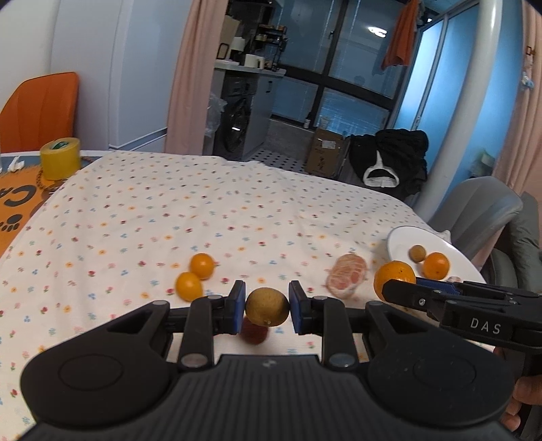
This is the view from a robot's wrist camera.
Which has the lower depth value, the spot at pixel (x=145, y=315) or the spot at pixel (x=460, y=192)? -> the spot at pixel (x=145, y=315)
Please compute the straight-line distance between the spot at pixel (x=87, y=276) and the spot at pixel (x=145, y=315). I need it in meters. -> 0.17m
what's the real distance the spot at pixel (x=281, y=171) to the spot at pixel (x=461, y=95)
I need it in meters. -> 1.17m
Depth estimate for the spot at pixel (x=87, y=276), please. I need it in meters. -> 0.20m
